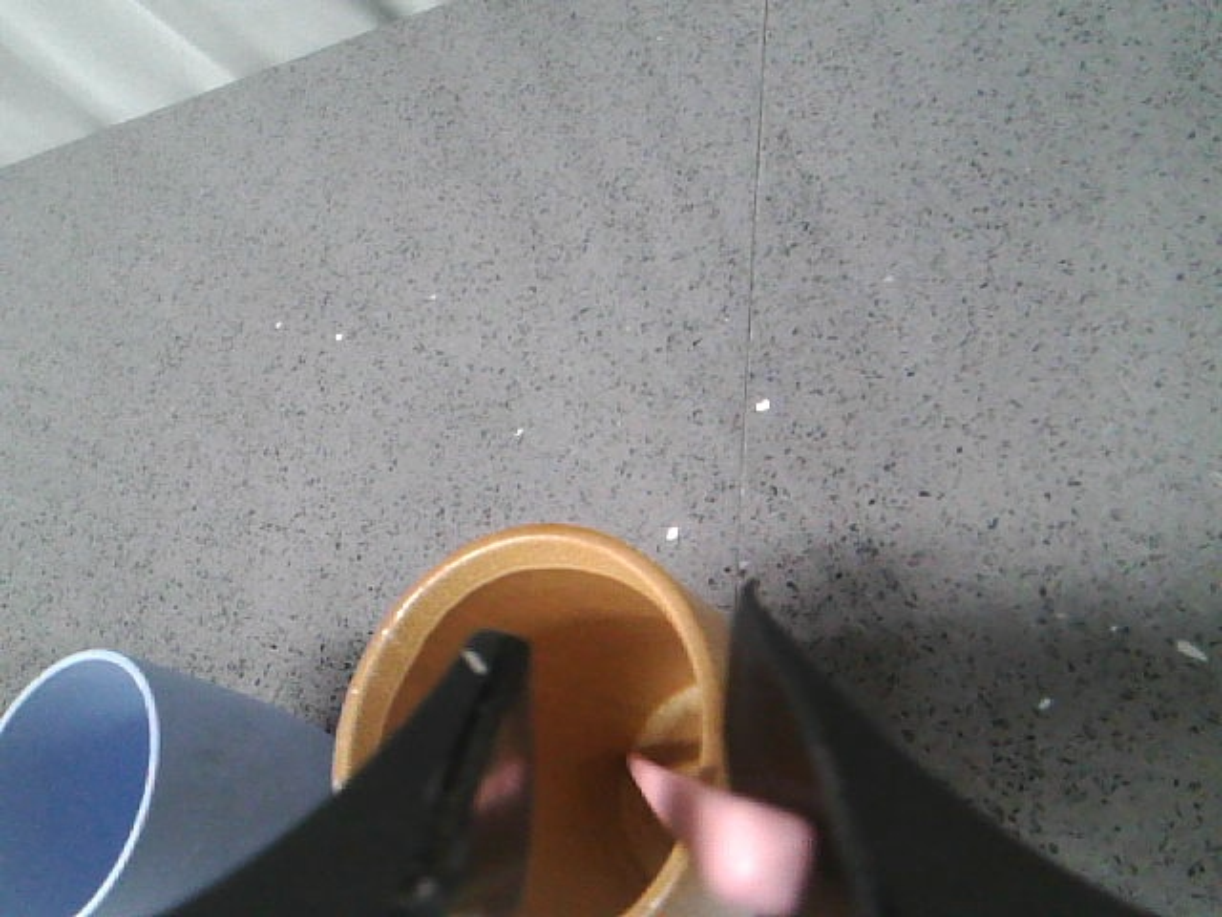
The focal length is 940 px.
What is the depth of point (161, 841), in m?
0.243
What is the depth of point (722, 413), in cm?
33.7
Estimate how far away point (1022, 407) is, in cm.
29.0
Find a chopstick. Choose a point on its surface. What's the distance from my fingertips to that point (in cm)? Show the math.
Where the fingertips would meet: pixel (629, 694), depth ≈ 11.7 cm
Chopstick: pixel (716, 822), depth ≈ 10.5 cm
Forward = object depth − fingertip depth = 10.5 − 11.7 = -1.2 cm
Right of the fingertips ≈ 0.9 cm
Down from the fingertips ≈ 1.1 cm
Total distance = √(forward² + right² + down²) = √((-1.2)² + 0.9² + 1.1²) = 1.9 cm
